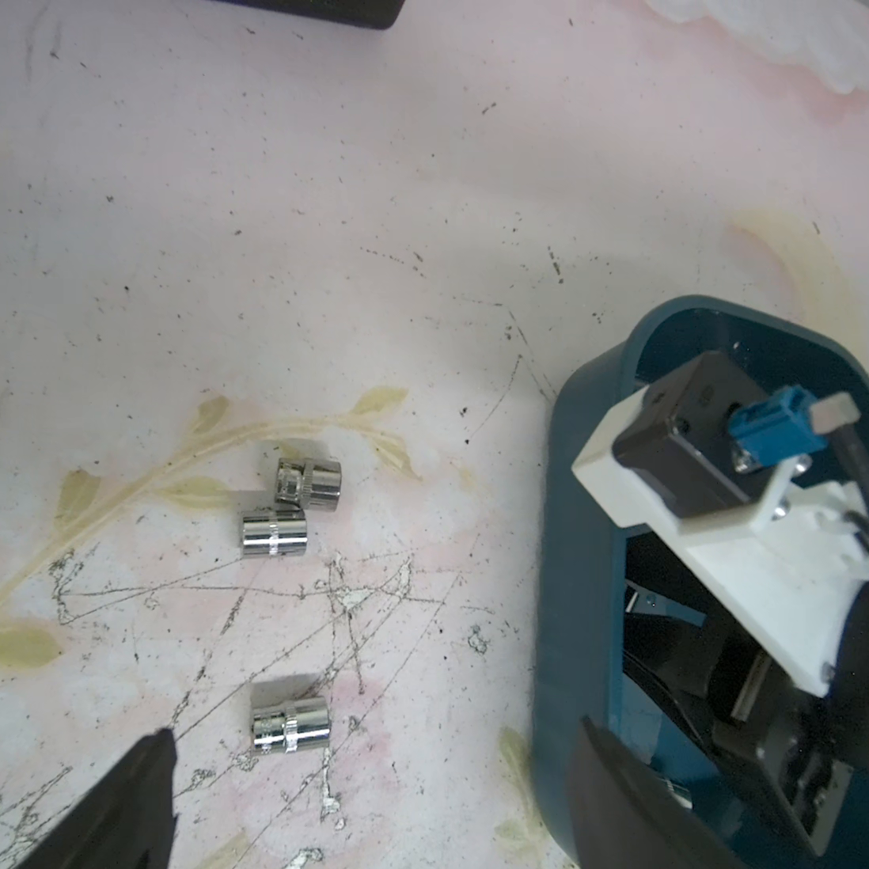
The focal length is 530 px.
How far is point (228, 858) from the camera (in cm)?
20.4
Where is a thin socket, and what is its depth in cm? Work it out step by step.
Position in the image: (309, 480)
Endpoints: (276, 480), (340, 486)
Size in pixels = sqrt((340 - 276)**2 + (486 - 480)**2) = 64 px
Actual size ~ 2.5 cm
Distance = focal length * actual size / size in pixels = 530 * 2.5 / 64 = 20.7 cm
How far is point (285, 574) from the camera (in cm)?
22.3
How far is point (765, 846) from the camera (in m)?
0.260
